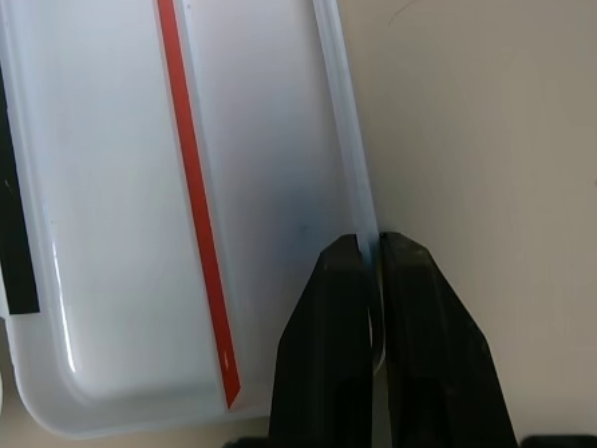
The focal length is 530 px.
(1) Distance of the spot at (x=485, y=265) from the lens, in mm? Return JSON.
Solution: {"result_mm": 124}
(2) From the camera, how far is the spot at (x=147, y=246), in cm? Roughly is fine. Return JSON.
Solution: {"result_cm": 13}
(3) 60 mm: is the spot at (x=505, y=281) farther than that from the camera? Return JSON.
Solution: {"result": true}
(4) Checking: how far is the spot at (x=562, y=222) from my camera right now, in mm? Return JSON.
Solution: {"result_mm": 121}
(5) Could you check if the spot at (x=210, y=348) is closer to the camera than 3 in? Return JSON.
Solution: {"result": false}
